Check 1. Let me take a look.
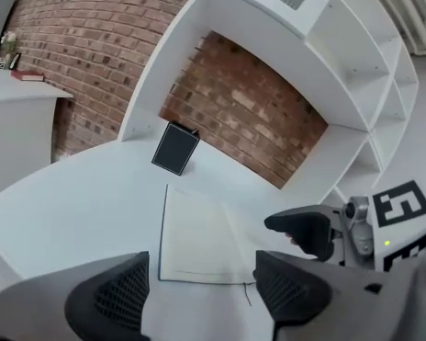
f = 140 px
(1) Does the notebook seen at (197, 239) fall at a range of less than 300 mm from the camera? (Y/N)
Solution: Y
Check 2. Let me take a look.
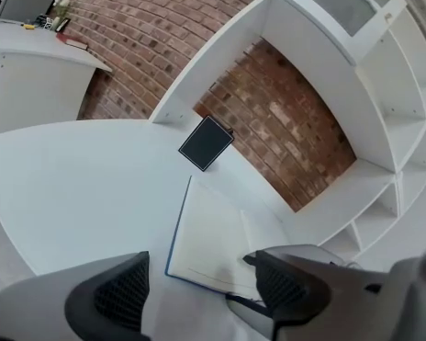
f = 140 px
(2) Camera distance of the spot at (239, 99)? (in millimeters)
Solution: 596
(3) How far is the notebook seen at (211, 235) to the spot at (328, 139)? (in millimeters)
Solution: 732
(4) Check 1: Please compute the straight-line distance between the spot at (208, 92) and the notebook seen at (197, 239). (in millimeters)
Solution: 607
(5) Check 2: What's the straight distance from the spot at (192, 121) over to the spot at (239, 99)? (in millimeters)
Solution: 235
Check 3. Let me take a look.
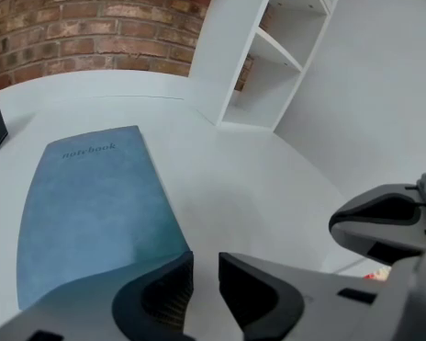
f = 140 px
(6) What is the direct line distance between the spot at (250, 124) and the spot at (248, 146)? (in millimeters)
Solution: 149
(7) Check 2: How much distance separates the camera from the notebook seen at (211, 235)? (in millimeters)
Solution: 204
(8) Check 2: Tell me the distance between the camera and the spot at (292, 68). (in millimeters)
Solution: 515
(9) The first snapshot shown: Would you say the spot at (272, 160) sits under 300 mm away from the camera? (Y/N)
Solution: N
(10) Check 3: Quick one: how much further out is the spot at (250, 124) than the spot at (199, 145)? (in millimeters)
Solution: 186
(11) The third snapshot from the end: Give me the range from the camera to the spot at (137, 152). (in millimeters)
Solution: 355
